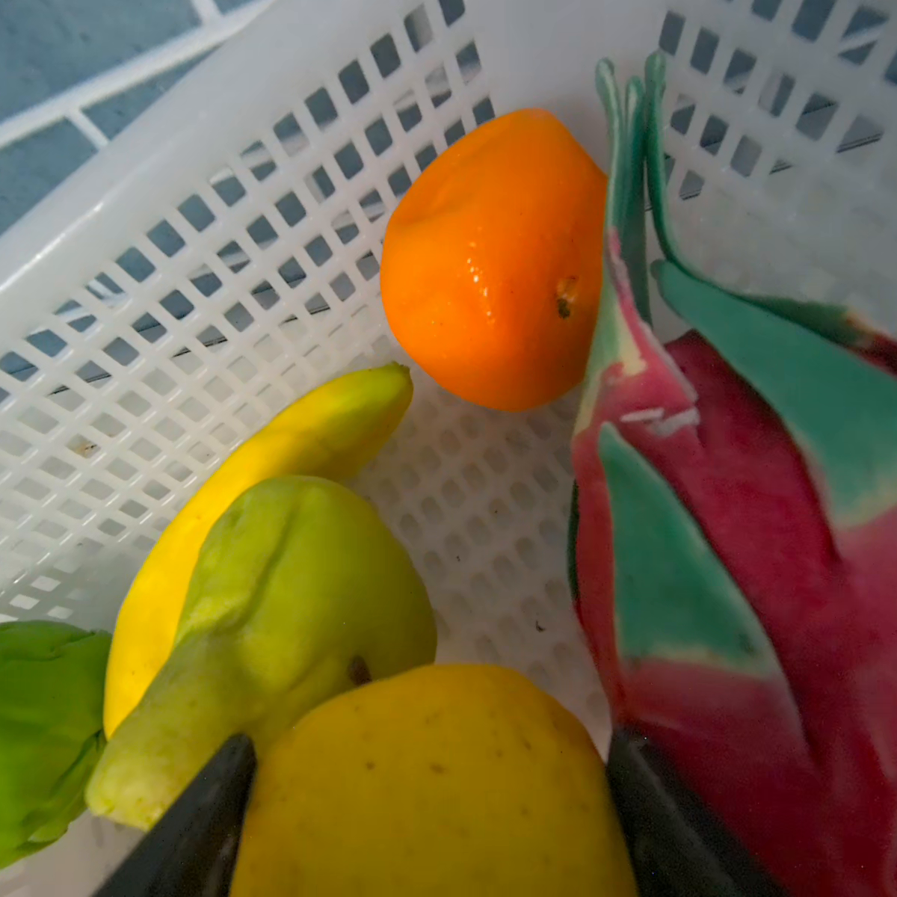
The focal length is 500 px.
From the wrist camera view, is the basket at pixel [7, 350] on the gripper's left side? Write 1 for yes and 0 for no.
1

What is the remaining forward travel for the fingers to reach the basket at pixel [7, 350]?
Approximately 7.7 cm.

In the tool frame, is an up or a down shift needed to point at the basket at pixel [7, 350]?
Up.

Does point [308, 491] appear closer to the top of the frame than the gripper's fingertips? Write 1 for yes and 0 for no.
1.

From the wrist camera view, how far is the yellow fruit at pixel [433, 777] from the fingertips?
Roughly 1.9 cm.

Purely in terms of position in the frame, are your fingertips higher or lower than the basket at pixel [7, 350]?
Lower.

